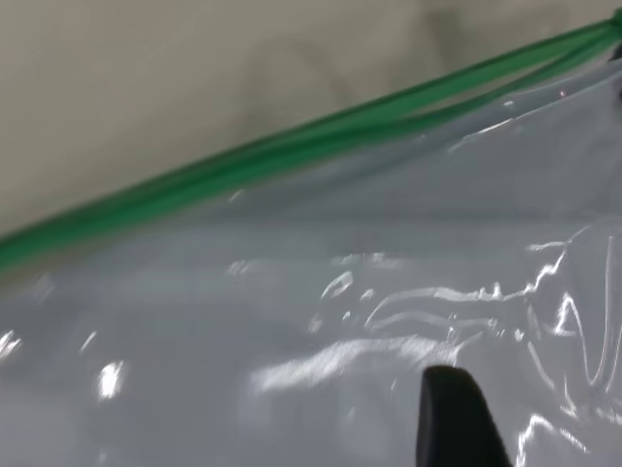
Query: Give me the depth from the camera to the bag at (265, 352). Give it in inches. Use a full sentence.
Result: The bag at (265, 352) lies at roughly 12.0 in from the camera.
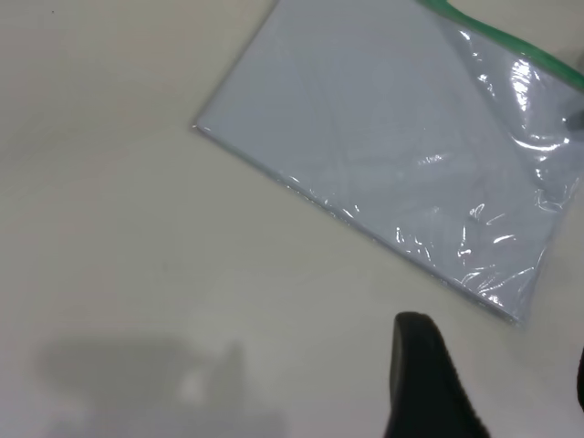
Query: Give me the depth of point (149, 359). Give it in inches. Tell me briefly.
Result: Point (149, 359) lies at roughly 16.2 in from the camera.
